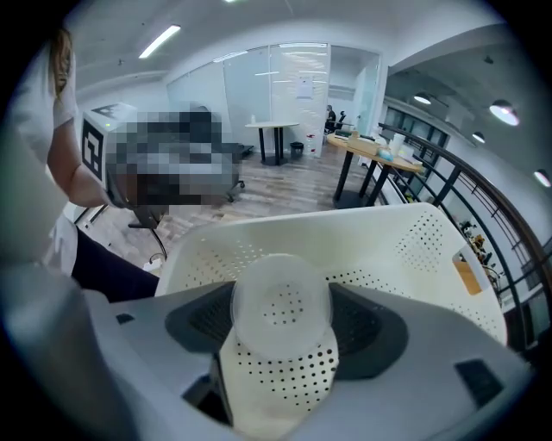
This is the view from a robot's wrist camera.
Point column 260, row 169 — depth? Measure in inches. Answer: 87.3 in
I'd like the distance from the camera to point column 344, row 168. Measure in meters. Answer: 1.258 m
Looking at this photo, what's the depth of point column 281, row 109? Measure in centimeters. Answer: 213.3 cm
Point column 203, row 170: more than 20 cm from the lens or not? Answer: no
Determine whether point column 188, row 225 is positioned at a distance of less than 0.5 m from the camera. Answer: no
